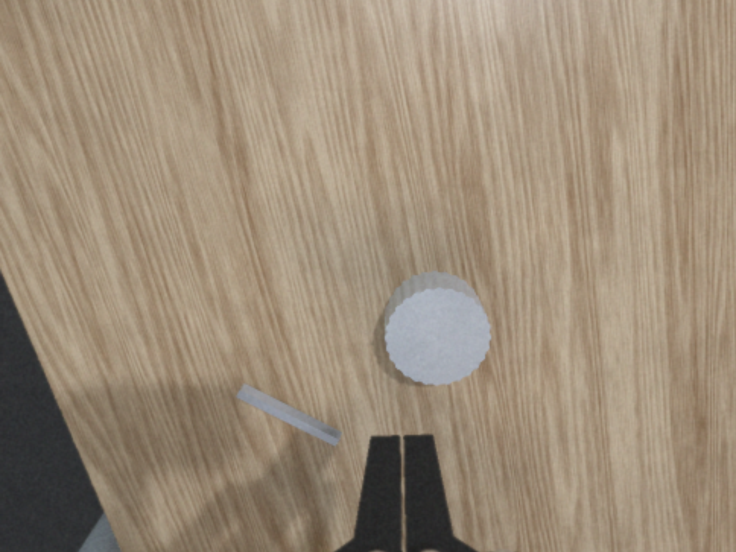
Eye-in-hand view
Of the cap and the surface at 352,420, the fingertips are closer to the cap.
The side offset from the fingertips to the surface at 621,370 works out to 5 inches to the right.
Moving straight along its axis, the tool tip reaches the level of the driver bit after 5 inches.
